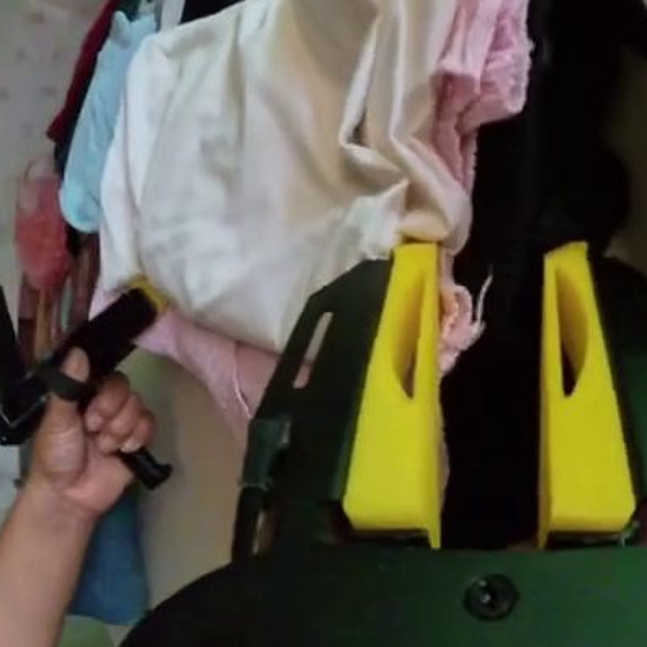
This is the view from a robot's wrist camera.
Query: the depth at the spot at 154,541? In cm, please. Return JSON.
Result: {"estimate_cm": 51.0}
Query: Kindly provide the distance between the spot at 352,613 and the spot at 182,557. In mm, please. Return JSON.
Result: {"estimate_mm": 469}
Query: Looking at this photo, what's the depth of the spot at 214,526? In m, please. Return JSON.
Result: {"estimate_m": 0.387}
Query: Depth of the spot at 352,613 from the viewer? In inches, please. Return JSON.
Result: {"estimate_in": 2.0}
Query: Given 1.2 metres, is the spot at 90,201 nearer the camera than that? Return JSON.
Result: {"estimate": true}
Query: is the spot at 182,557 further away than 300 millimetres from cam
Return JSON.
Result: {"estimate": true}
